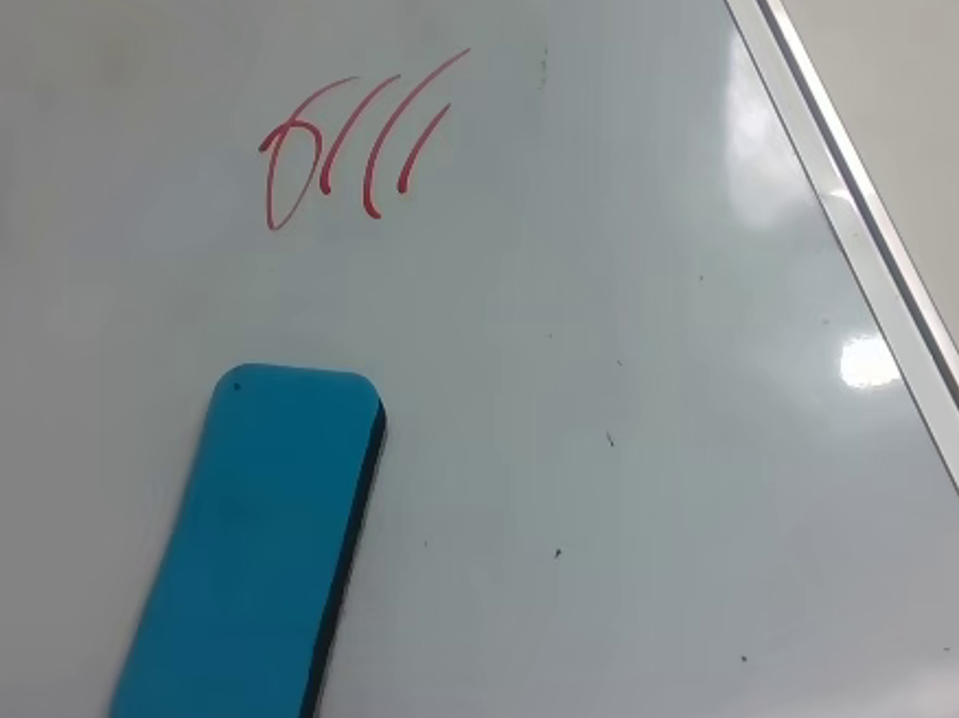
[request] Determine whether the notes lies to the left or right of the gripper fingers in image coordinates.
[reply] Left
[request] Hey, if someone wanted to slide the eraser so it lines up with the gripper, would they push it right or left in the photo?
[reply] Right
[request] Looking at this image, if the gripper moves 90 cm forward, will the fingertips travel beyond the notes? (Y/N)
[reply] Y
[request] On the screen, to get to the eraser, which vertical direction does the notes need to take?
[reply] Down
